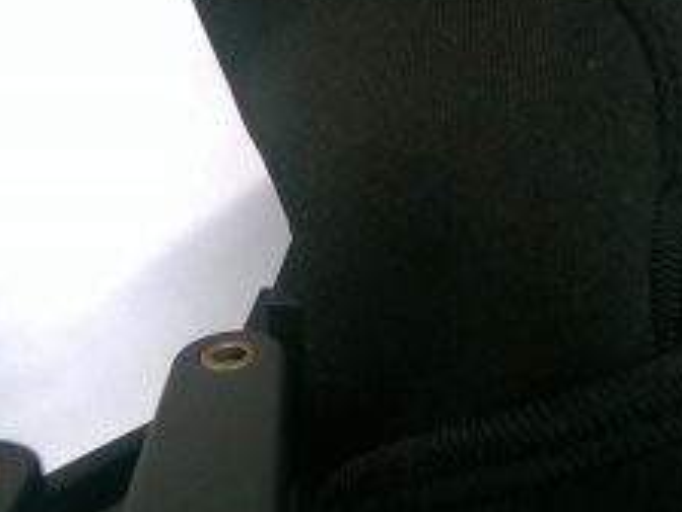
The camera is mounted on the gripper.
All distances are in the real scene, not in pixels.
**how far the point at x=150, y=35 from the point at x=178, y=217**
Approximately 67 mm.

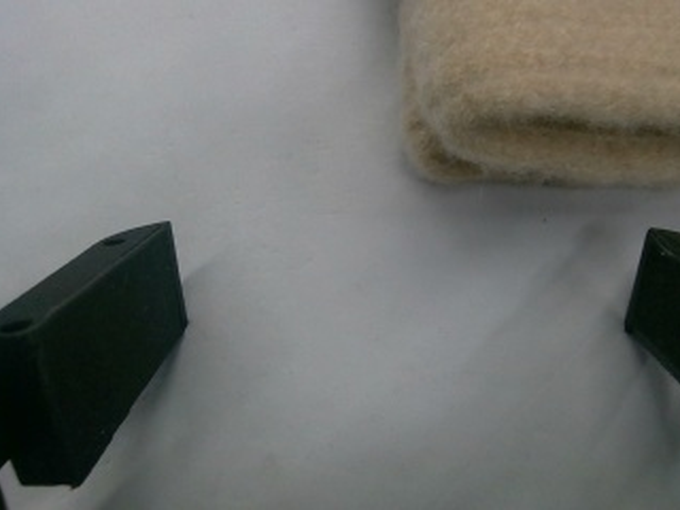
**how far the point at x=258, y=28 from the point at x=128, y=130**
Approximately 47 mm.

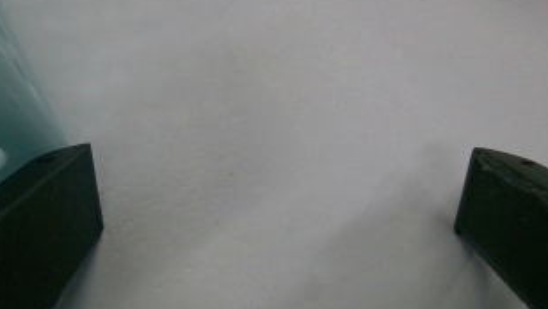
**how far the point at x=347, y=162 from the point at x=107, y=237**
Approximately 65 mm.

